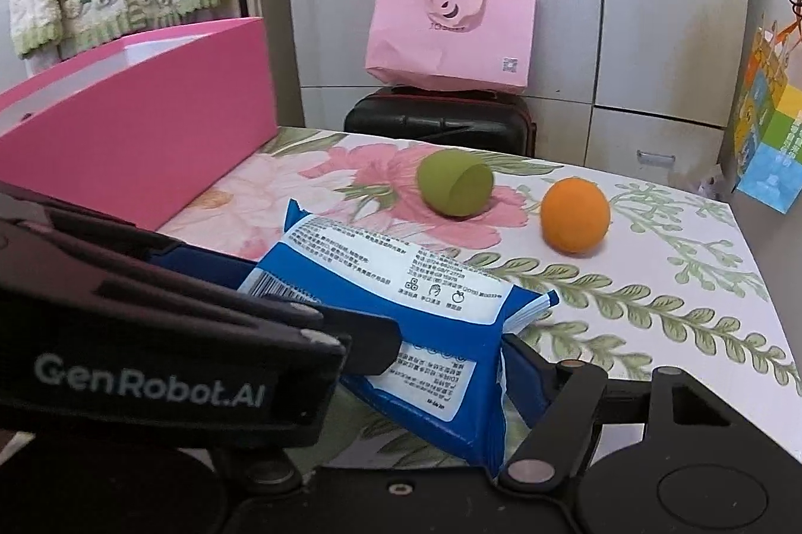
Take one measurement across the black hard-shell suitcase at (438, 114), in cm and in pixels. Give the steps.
Physical span ≈ 34.3 cm
Opposite edges: (357, 103), (535, 127)
Apparent span = √((535 − 357)² + (127 − 103)²) = 180 px
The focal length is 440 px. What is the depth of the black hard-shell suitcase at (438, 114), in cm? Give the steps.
Depth = focal length × physical span / apparent span = 440 × 34.3 / 180 = 83.8 cm
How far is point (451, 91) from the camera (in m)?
0.811
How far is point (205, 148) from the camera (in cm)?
29.6
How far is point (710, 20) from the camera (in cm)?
67.1
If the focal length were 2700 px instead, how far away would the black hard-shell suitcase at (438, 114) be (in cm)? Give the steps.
Depth = focal length × physical span / apparent span = 2700 × 34.3 / 180 = 514.5 cm
